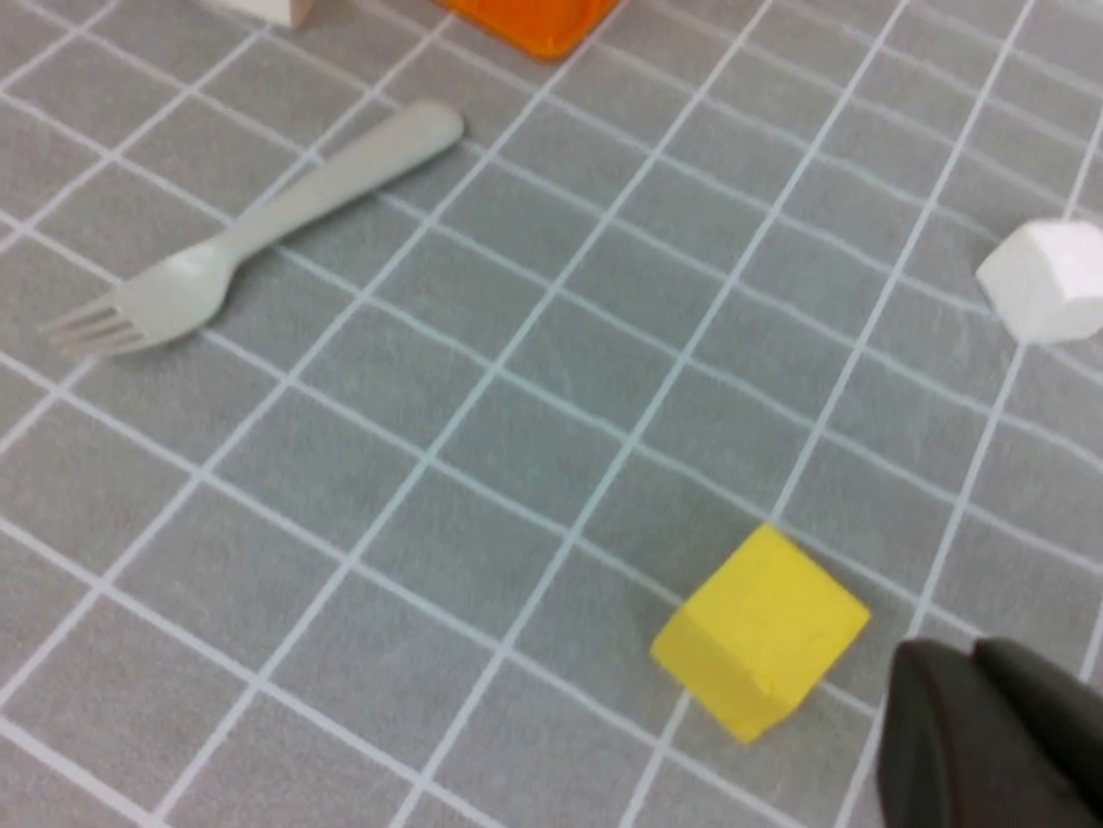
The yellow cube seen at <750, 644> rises 3.4 centimeters from the table.
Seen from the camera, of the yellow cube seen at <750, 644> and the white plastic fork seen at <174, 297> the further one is the white plastic fork.
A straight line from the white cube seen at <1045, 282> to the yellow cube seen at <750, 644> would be 17.2 centimeters long.
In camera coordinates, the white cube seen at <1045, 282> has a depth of 33.1 centimeters.
